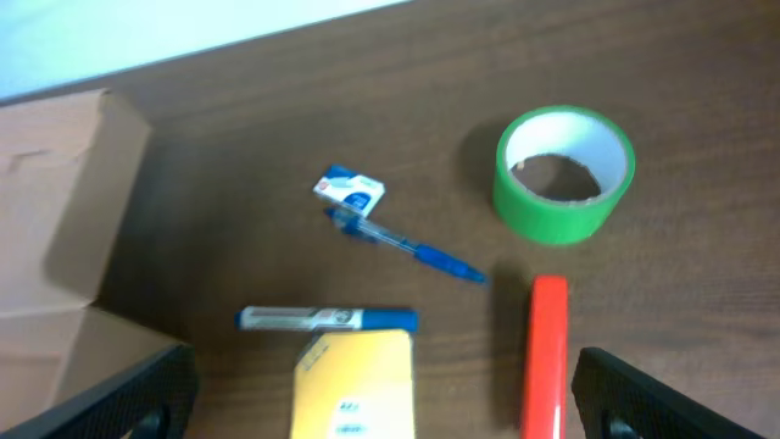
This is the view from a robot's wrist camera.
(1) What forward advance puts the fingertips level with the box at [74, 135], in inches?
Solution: 8.5 inches
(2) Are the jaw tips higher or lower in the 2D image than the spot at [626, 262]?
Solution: Lower
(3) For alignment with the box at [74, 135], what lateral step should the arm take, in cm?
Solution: Left by 23.3 centimeters
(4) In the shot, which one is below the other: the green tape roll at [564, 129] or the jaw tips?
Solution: The jaw tips
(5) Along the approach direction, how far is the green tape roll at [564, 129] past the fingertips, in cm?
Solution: 23.4 centimeters
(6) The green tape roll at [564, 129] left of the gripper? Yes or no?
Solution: No
